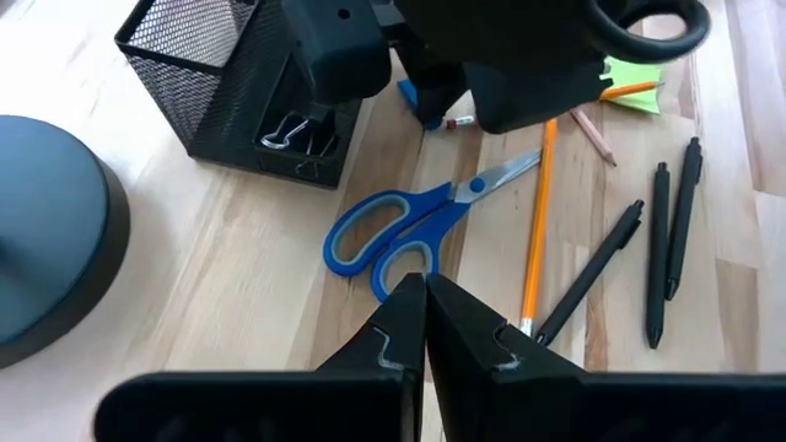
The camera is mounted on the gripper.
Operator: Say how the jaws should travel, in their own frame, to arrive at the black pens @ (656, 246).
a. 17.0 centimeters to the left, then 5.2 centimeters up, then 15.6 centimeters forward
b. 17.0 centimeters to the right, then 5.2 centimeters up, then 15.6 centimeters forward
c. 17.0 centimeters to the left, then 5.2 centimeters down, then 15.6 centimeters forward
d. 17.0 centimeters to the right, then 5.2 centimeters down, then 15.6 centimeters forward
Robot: d
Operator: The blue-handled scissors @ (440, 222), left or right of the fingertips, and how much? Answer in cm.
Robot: 1.9 centimeters to the right
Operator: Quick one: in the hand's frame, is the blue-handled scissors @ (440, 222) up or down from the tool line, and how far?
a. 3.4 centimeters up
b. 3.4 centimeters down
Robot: b
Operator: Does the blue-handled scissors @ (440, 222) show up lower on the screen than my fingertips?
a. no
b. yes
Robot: a
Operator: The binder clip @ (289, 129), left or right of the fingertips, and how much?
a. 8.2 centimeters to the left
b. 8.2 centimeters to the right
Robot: a
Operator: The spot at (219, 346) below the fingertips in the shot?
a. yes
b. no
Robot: a
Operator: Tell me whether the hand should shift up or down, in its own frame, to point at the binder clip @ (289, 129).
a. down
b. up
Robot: b
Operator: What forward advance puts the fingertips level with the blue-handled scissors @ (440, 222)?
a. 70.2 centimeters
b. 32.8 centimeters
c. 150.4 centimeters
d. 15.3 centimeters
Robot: d
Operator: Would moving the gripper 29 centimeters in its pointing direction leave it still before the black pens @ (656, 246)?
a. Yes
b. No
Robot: b
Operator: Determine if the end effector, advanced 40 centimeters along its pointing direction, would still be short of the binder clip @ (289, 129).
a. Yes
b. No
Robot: b
